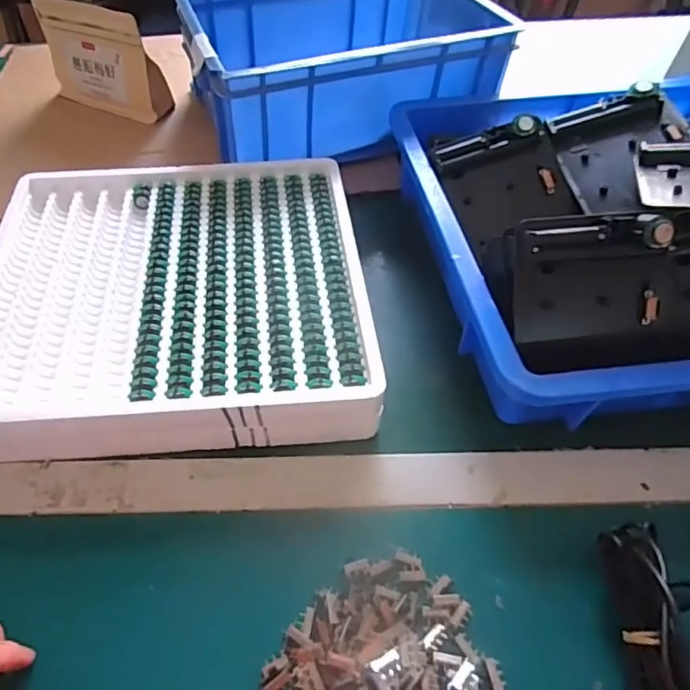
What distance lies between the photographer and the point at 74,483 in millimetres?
372

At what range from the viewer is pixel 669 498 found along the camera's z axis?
40.6 cm

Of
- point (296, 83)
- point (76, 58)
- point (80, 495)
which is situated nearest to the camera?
point (80, 495)

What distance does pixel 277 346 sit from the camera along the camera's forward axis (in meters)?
0.40

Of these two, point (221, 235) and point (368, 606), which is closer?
point (368, 606)

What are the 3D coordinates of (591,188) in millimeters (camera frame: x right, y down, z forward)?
(221, -147, 515)

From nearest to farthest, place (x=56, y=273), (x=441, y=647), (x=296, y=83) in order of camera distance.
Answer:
(x=441, y=647) → (x=56, y=273) → (x=296, y=83)

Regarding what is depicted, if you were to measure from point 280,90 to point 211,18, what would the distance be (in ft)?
0.81

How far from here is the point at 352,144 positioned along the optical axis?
604 mm

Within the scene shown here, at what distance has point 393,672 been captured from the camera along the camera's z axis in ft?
1.01

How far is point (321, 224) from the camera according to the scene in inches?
19.17

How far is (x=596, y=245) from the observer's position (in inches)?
14.75

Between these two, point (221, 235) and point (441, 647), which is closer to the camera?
point (441, 647)

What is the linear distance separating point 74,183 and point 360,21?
19.19 inches

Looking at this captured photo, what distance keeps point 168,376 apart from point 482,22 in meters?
0.54

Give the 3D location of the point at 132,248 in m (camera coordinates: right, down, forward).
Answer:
(-0.197, -0.089, 0.463)

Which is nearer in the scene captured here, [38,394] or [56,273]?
[38,394]

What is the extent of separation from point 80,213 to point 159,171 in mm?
89

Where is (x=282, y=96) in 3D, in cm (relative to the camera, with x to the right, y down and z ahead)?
(-6.6, -25.3, 52.1)

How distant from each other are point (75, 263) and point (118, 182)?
107 millimetres

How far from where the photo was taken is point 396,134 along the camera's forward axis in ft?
1.85

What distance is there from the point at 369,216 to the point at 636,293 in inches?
10.76

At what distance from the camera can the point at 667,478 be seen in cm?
41.4
